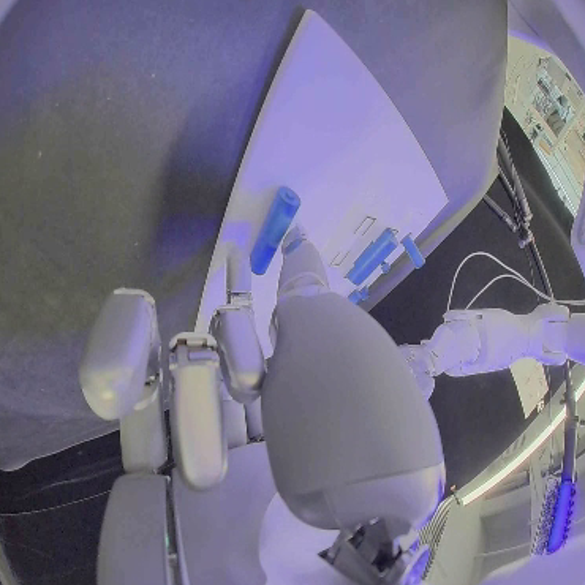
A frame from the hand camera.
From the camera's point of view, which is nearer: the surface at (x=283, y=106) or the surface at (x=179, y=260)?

surface at (x=283, y=106)

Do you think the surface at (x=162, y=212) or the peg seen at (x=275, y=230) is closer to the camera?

surface at (x=162, y=212)

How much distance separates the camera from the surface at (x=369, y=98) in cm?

9.3

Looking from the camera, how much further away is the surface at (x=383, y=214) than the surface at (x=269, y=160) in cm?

10.7

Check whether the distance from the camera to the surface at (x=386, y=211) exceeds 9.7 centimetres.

yep

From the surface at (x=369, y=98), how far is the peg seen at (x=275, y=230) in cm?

7.7

